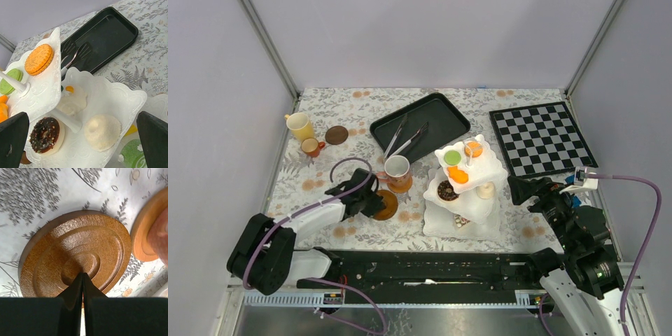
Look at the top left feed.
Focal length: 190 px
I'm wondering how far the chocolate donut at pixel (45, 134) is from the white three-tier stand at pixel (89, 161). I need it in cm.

9.7 centimeters.

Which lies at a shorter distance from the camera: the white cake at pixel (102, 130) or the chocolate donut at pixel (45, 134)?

The white cake.

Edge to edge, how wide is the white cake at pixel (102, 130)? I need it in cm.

5.3 centimeters.

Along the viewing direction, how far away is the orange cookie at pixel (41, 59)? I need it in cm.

25.3 centimeters.

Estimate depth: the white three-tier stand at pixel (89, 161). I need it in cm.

28.9 centimeters.

